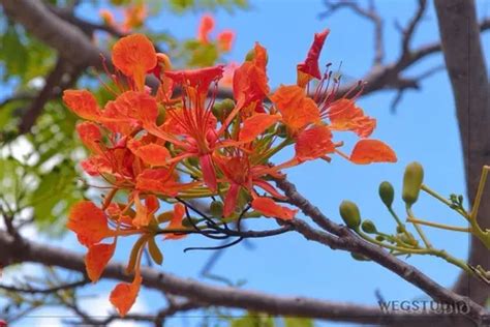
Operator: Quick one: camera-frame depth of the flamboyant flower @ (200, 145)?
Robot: Approx. 31.8in.
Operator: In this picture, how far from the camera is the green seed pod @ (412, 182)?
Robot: Approx. 33.4in.
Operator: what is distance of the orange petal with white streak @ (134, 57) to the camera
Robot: Approx. 33.4in.
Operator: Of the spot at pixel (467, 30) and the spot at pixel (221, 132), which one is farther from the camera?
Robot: The spot at pixel (467, 30).
